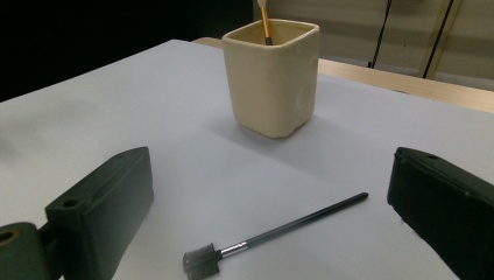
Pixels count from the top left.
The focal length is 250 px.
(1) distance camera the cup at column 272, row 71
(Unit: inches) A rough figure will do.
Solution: Roughly 9 in.
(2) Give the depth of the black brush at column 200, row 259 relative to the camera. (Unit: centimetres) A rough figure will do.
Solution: Roughly 19 cm.
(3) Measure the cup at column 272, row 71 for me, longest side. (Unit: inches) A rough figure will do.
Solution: Roughly 5 in.
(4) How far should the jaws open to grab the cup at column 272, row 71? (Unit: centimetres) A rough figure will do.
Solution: Roughly 10 cm.
